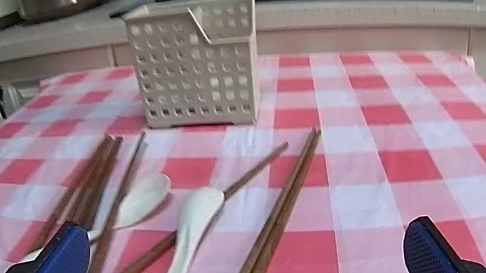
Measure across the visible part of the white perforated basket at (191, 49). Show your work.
Actual size ≈ 14.7 cm
Edge pixels: (134, 64), (256, 57)
Apparent size = sqrt((256 - 134)^2 + (64 - 57)^2) = 122 px
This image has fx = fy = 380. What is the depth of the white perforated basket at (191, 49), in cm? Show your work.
Depth = focal length * actual size / apparent size = 380 * 14.7 / 122 = 45.8 cm
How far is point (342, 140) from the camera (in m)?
0.413
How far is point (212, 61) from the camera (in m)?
0.434
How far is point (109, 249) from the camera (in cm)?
28.8
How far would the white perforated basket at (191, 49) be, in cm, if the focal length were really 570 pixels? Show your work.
Depth = focal length * actual size / apparent size = 570 * 14.7 / 122 = 68.7 cm
